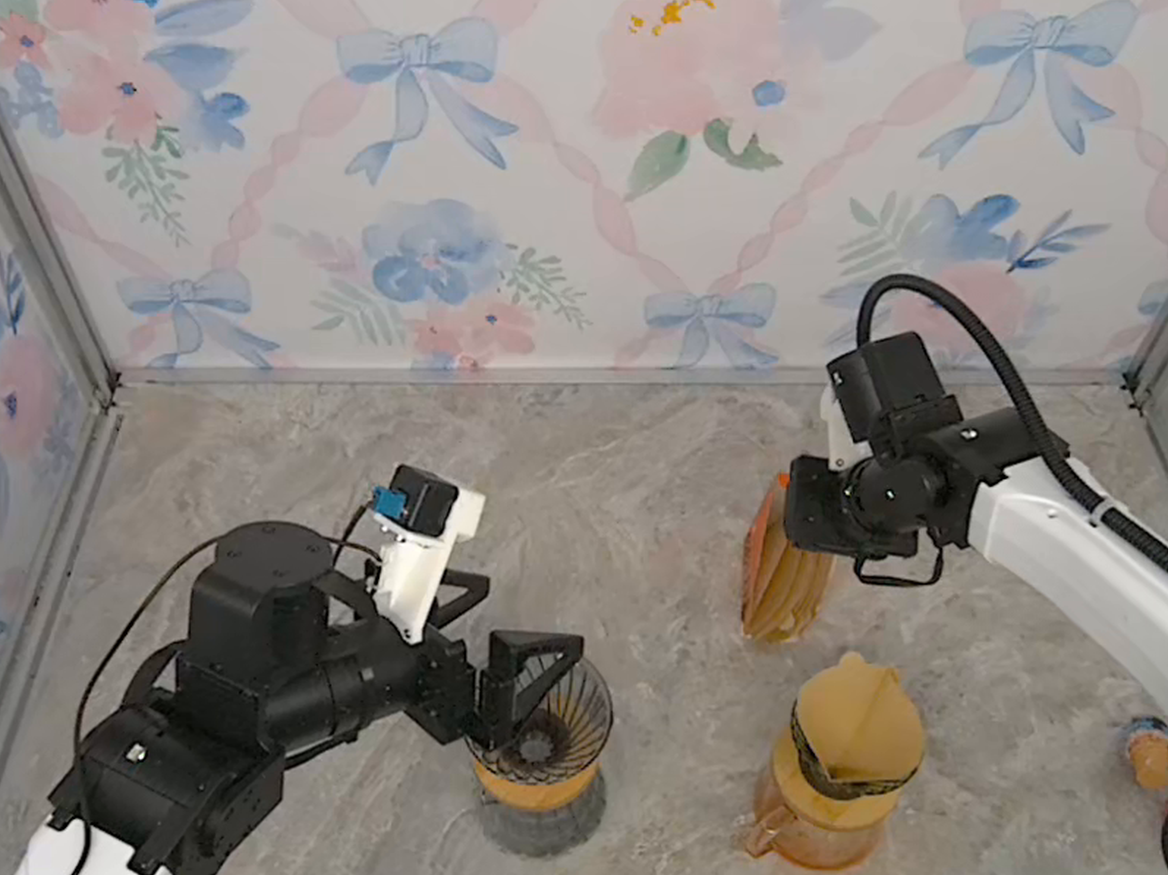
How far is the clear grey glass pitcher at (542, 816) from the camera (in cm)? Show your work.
Endpoints: (483, 825), (602, 808)
Real span ≈ 9.6 cm
Span in the image = √((602 - 483)² + (825 - 808)²) = 120 px
Focal length ≈ 1090 px
Depth = focal length · real span / span in the image = 1090 · 9.6 / 120 = 87.2 cm
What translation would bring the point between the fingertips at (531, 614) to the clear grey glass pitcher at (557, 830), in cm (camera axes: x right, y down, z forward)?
1.6, 18.8, 16.5
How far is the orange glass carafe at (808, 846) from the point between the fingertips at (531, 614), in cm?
36.4
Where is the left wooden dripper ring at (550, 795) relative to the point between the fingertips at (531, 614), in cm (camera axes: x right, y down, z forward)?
1.1, 14.8, 11.8
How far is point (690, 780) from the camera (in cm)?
93.8
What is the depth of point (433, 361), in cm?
127.4
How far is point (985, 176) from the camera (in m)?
1.092
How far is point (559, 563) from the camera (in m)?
1.085
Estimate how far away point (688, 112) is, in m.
1.043
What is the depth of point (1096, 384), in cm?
127.0
